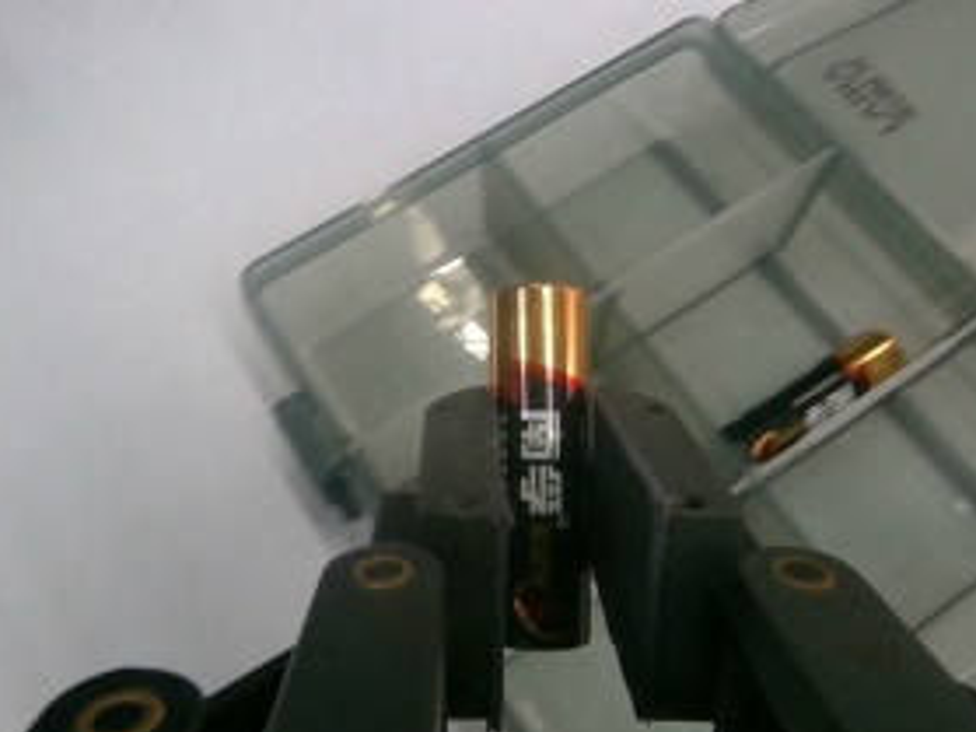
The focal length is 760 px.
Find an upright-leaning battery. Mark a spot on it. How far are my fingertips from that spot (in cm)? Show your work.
Where the fingertips would meet: at (531, 464), depth ≈ 11.2 cm
Upright-leaning battery: at (540, 344), depth ≈ 9.3 cm
Forward = object depth − fingertip depth = 9.3 − 11.2 = -1.9 cm
Right of the fingertips ≈ 0.0 cm
Down from the fingertips ≈ -1.6 cm
Straight-line distance = √(forward² + right² + down²) = √((-1.9)² + 0.0² + (-1.6)²) = 2.5 cm
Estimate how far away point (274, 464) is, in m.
0.198
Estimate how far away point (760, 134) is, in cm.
21.9
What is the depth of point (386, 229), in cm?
18.1
